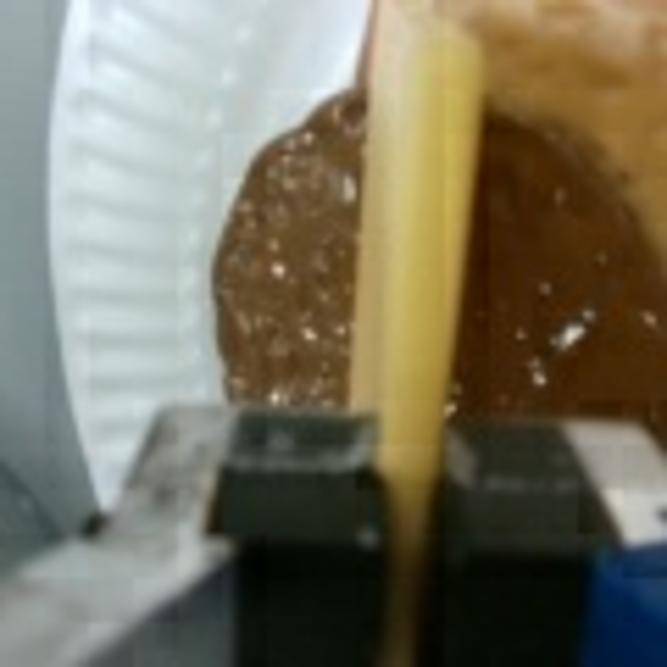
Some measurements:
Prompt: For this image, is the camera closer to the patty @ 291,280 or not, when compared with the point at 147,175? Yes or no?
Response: Yes

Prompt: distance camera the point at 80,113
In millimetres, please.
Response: 150

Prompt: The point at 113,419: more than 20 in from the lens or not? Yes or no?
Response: No

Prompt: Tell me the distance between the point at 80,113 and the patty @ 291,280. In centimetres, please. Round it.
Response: 6

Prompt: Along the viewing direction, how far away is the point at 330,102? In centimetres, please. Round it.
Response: 11

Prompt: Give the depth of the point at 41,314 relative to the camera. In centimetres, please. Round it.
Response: 20

